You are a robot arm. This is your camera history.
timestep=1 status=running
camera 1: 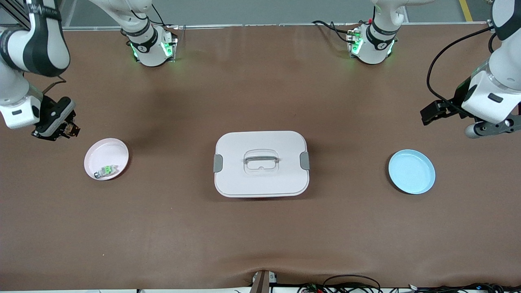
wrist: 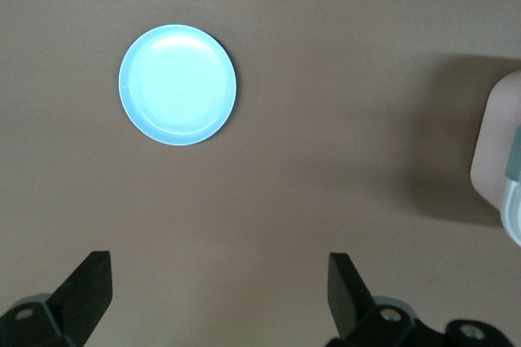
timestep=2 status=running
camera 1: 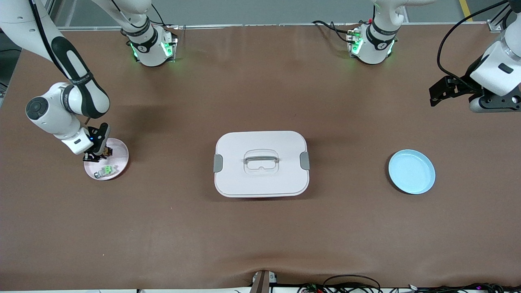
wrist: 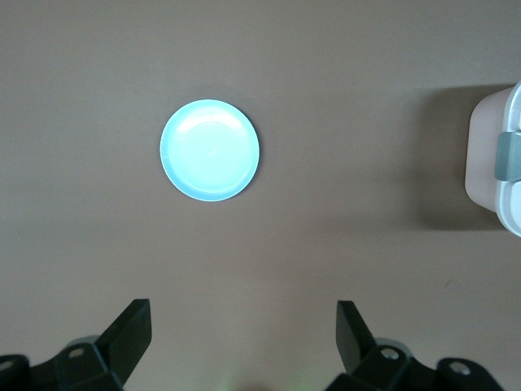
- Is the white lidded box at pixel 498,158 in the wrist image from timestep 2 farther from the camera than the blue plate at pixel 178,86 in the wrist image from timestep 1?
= no
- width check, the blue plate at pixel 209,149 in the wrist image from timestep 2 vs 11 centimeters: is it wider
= yes
